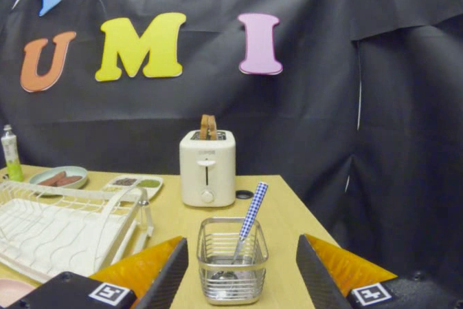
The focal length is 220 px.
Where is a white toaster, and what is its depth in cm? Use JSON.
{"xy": [207, 154], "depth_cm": 45.1}
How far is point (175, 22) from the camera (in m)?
0.666
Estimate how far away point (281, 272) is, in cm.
27.8
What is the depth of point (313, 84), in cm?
81.3
